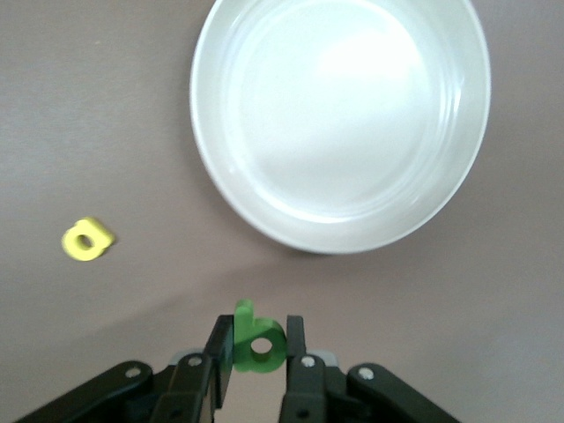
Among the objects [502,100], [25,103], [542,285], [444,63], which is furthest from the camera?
[542,285]

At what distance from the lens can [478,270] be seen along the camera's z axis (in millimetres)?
286

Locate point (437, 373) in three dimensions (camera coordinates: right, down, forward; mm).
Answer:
(136, 142, 300)

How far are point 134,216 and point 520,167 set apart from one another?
0.982 ft

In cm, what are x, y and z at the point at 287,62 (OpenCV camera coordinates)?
(0.2, -10.0, 22.6)

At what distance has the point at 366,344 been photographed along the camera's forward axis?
283 millimetres

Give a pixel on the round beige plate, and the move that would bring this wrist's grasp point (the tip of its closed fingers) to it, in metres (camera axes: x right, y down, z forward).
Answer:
[339,123], offset (0.050, -0.122, 0.076)

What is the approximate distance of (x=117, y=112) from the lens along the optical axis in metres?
0.22

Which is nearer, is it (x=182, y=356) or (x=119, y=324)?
(x=182, y=356)

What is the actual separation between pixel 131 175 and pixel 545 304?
0.36 meters

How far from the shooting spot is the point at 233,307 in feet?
0.85

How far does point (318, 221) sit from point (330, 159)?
45 mm

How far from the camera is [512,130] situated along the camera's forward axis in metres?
0.27

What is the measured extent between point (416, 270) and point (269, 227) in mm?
133

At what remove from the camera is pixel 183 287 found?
0.25 m

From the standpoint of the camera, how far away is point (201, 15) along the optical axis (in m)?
0.22

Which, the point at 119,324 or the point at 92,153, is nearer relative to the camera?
the point at 92,153

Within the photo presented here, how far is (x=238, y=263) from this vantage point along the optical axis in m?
0.25
